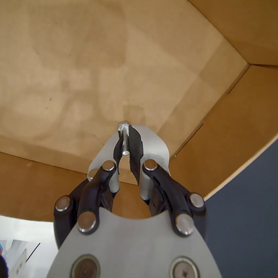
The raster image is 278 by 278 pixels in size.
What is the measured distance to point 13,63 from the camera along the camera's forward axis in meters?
0.091

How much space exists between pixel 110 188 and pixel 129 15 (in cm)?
12.4

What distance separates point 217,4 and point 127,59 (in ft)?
0.238

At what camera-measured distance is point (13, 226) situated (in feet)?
0.768

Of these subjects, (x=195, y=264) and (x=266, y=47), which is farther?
(x=266, y=47)

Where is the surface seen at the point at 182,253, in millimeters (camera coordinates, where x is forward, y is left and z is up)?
(50, -17, -45)

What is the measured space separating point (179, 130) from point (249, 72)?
3.51 inches

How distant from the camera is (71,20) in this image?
0.083 metres

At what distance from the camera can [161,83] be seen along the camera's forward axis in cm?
11.8

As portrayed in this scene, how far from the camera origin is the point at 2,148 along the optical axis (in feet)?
0.430

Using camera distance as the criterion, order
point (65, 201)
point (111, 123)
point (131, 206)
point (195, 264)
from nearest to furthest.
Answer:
1. point (195, 264)
2. point (65, 201)
3. point (111, 123)
4. point (131, 206)

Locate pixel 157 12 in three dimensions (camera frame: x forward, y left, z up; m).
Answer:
(0.088, -0.014, 0.093)

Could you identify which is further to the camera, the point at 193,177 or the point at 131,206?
the point at 131,206

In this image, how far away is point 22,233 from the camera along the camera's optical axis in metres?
0.253

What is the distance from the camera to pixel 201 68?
0.380 ft

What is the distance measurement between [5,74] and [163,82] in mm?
133

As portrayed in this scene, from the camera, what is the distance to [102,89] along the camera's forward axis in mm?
114
